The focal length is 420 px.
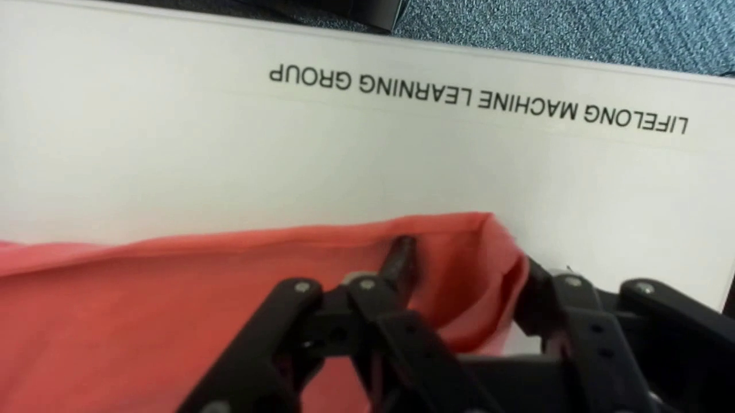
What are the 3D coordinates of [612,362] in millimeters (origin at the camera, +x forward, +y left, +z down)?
(84, -49, 31)

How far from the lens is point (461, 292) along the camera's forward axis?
0.162 m

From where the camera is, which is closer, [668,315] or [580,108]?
[668,315]

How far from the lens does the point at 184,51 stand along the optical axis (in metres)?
0.150

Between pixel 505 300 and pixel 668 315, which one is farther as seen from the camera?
pixel 505 300

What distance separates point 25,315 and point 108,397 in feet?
0.146

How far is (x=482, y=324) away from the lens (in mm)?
137

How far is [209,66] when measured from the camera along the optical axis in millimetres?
152

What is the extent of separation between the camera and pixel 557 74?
15.5cm

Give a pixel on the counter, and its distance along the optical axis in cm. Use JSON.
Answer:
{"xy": [171, 143], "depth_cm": 15.8}

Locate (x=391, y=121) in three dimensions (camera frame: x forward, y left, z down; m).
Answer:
(0.158, -0.008, -0.033)

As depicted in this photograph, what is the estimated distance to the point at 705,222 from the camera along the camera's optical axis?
17.1 cm

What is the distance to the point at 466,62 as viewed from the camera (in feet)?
0.503

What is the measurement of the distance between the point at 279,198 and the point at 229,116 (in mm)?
36

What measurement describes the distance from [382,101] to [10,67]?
13.2 centimetres

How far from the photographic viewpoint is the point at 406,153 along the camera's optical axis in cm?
16.1

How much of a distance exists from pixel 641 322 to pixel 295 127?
0.124 meters

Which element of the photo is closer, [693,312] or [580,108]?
[693,312]
